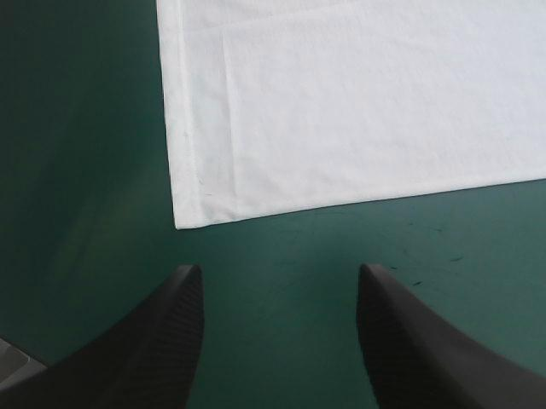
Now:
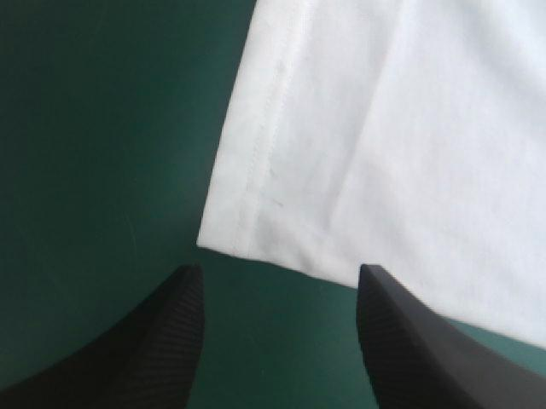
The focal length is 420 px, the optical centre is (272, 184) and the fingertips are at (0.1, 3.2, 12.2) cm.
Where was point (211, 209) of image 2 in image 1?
[177, 210]
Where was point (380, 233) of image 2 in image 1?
[260, 186]
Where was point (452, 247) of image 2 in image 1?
[294, 176]
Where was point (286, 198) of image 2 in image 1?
[211, 191]
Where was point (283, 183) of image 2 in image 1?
[207, 184]
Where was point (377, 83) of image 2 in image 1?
[230, 122]
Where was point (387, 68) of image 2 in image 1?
[232, 114]
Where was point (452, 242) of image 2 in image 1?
[293, 174]
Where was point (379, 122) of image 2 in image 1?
[238, 138]
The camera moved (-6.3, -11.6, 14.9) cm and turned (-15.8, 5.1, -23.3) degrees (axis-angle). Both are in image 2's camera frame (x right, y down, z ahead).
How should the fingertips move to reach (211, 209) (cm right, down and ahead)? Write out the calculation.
In image 1: (177, 210)
Lens distortion: small
Without the rotation = (177, 210) rotated by (15.8, -5.1, 23.3) degrees = (155, 44)
Parallax in y = 44 - 209 = -165 px
Pixels from centre = 44 - 184 = -140 px
Depth = (focal length · move down - pixels from centre · move ahead) / parallax = (420 · (-11.6) - (-140) · 14.9) / (-165) = (-4872 - (-2086)) / (-165) = -2786 / (-165) = 16.9 cm
Right of the camera = (x - centre x) · depth / focal length = (211 - 272) · 16.9 / 420 = -2.5 cm
Down from the camera = (y - centre y) · depth / focal length = (209 - 184) · 16.9 / 420 = 1.0 cm
Offset = (right, down, depth) - fingertips = (-2.5, 1.0, 16.9) - (0.1, 3.2, 12.2) = (-2.6, -2.2, 4.7) cm
Between the fingers? no
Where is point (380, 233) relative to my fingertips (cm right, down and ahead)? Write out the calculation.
In image 1: (260, 186)
Lens distortion: small
Without the rotation = (260, 186) rotated by (15.8, -5.1, 23.3) degrees = (246, 57)
Parallax in y = 57 - 233 = -176 px
Pixels from centre = 57 - 184 = -127 px
Depth = (focal length · move down - pixels from centre · move ahead) / parallax = (420 · (-11.6) - (-127) · 14.9) / (-176) = (-4872 - (-1892.3)) / (-176) = -2979.7 / (-176) = 16.9 cm
Right of the camera = (x - centre x) · depth / focal length = (380 - 272) · 16.9 / 420 = 4.3 cm
Down from the camera = (y - centre y) · depth / focal length = (233 - 184) · 16.9 / 420 = 2.0 cm
Offset = (right, down, depth) - fingertips = (4.3, 2.0, 16.9) - (0.1, 3.2, 12.2) = (4.2, -1.2, 4.7) cm
Between the fingers? no
